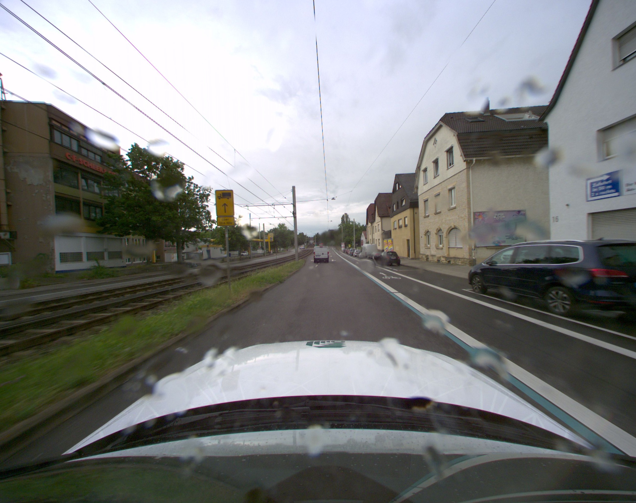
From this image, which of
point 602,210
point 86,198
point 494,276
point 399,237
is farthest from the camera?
point 399,237

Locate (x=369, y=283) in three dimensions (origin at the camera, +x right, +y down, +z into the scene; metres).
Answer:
(2.24, 1.54, 11.29)

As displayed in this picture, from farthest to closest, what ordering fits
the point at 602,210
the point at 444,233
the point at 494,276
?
1. the point at 444,233
2. the point at 602,210
3. the point at 494,276

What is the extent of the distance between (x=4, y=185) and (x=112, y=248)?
35.1 ft

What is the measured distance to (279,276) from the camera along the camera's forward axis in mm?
13369

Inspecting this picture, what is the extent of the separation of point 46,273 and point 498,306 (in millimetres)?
31815

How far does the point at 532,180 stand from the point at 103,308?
25.0 metres

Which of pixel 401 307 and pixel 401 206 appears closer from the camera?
pixel 401 307

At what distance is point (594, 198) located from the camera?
8984 millimetres

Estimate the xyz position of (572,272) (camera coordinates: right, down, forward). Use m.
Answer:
(5.47, 0.49, 5.20)

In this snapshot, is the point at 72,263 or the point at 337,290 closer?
the point at 337,290

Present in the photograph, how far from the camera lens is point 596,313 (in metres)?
5.28

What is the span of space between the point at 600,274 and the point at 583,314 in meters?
1.21

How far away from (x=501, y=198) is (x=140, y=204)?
116 ft

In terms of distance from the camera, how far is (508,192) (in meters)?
17.4

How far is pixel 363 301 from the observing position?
287 inches

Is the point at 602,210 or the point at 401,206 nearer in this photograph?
the point at 602,210

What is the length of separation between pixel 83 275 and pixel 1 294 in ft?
25.9

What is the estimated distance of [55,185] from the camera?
22.8m

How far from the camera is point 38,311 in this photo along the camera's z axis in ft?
23.1

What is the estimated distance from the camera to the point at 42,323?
5680 millimetres

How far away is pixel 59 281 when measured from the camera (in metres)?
18.8

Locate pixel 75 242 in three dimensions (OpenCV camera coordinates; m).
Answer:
(-25.74, -0.78, 24.85)
